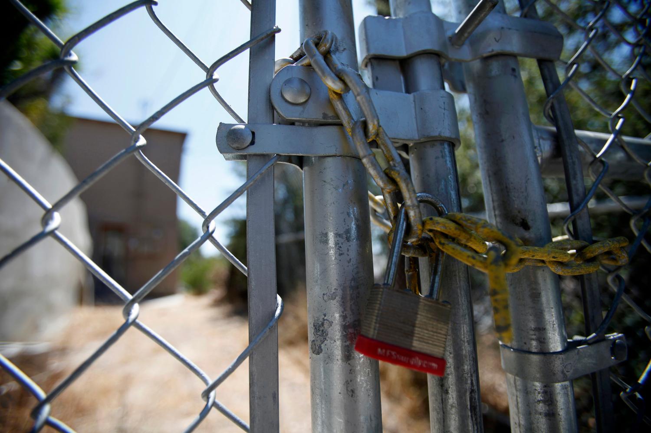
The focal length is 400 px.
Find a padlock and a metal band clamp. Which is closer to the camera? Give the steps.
Padlock: pixel (406, 316), depth ~ 18.8 cm
Metal band clamp: pixel (564, 359), depth ~ 24.4 cm
Depths: 18.8 < 24.4
Closer: padlock
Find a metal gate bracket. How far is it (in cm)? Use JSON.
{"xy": [441, 32], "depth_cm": 25.9}
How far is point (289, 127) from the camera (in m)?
0.21
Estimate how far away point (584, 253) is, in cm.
23.6
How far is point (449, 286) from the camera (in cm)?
22.9
